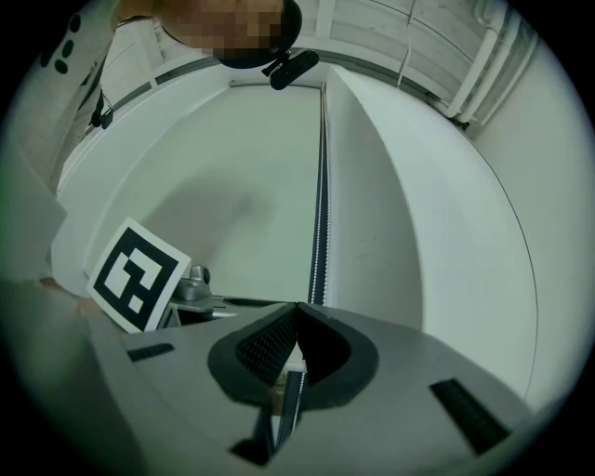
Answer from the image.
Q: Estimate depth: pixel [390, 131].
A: 0.130 metres
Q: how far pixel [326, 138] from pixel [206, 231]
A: 0.476 metres
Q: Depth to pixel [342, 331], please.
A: 0.063 metres
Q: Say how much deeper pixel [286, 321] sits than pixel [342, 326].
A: 0.021 metres
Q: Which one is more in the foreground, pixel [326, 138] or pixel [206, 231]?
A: pixel [206, 231]
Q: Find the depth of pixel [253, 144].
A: 0.382 metres
